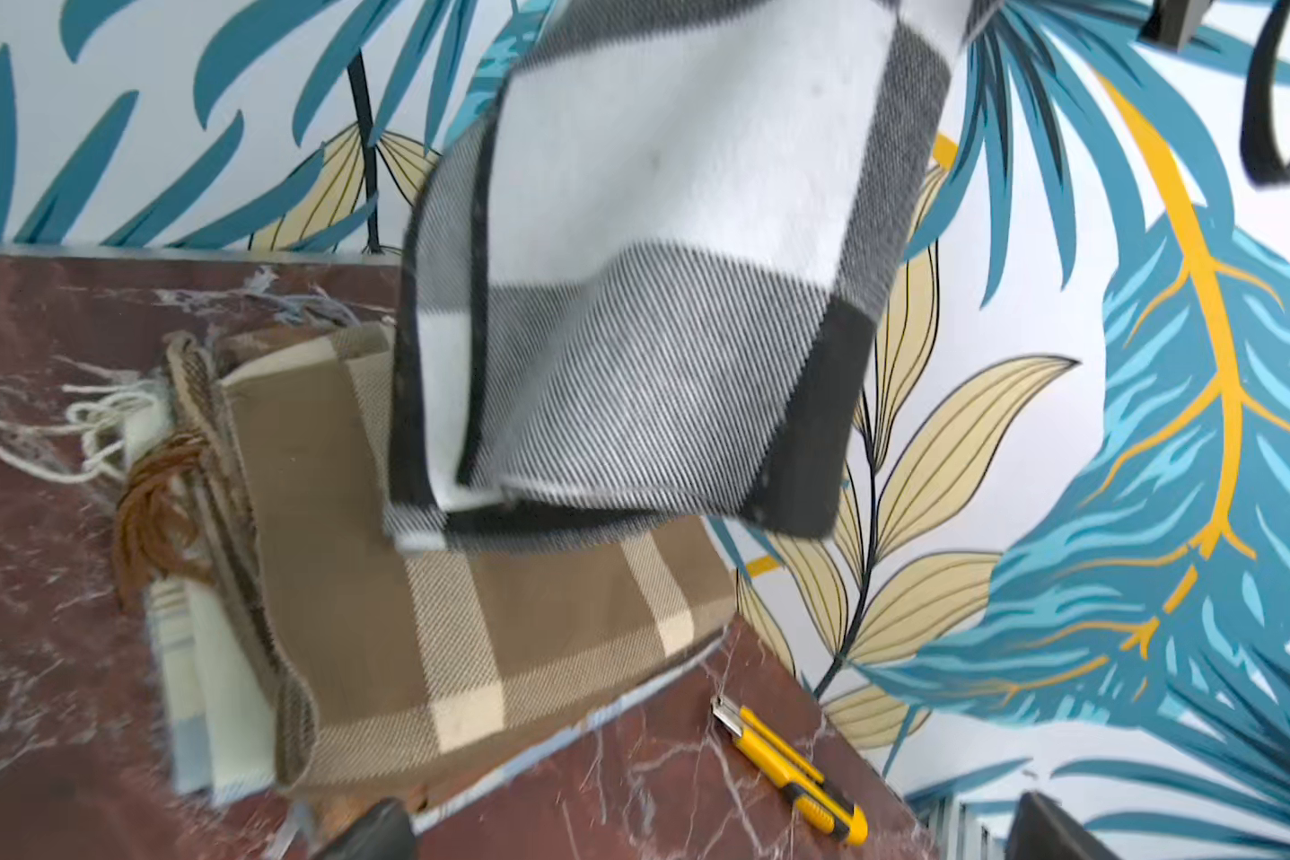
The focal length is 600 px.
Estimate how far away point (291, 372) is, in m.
0.320
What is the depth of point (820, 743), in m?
0.530
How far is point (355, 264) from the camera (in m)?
0.532
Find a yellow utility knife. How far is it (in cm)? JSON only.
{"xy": [832, 813], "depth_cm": 46.5}
